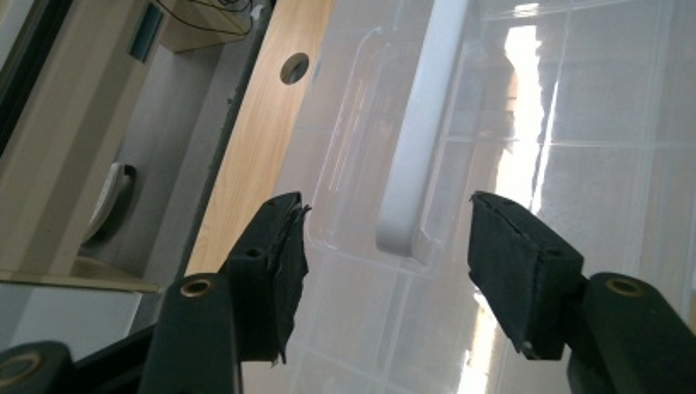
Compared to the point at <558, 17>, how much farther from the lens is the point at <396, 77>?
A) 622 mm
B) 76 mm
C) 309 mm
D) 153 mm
B
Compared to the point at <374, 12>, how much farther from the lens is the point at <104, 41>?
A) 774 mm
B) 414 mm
A
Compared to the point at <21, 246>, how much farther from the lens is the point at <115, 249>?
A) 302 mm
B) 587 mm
B
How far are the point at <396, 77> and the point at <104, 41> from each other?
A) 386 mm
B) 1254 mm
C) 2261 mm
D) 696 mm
B
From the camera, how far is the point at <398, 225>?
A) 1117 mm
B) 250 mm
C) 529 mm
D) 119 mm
D
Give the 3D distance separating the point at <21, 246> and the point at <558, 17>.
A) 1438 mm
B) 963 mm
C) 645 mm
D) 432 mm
A
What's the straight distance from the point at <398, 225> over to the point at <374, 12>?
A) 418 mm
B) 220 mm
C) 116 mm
A
